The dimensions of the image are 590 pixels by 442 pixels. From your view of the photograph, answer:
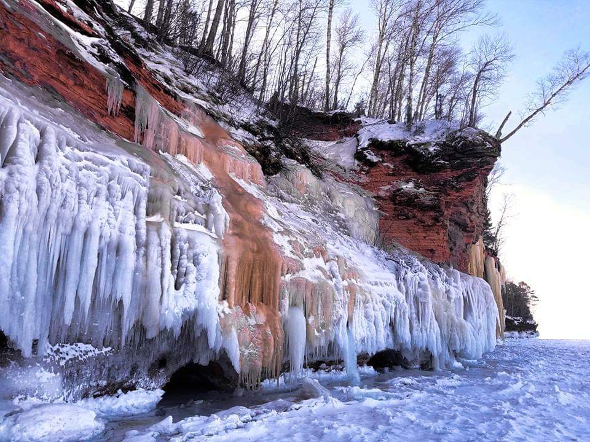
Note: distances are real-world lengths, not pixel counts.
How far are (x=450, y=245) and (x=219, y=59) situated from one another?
11076 millimetres

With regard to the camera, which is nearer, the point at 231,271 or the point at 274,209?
the point at 231,271

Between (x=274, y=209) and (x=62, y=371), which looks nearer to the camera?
(x=62, y=371)

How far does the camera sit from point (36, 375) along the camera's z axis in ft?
11.6

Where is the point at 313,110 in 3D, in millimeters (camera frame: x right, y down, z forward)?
(759, -4644, 15148)

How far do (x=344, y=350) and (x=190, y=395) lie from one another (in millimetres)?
3000

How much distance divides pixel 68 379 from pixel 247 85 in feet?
40.4

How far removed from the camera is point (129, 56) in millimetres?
6598

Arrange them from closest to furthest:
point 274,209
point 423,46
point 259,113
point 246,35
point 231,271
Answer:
1. point 231,271
2. point 274,209
3. point 259,113
4. point 246,35
5. point 423,46

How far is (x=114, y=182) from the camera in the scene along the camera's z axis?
4.21m

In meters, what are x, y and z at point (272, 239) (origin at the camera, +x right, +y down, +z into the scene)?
(-0.39, 0.32, 6.33)

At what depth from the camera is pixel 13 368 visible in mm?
3430

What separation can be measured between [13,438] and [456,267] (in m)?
12.4

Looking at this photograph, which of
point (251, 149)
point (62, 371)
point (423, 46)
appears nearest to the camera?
point (62, 371)

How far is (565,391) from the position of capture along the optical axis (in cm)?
622

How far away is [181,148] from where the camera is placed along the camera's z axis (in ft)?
20.9

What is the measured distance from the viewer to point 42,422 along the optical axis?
3.02m

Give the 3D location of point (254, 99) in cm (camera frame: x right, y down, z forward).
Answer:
(-140, -422, 1258)

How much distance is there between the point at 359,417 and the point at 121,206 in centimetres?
372

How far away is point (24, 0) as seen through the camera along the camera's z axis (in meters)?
4.55

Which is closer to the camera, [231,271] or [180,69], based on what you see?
[231,271]

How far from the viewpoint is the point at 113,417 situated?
398 cm

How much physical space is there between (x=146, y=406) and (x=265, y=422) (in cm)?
167
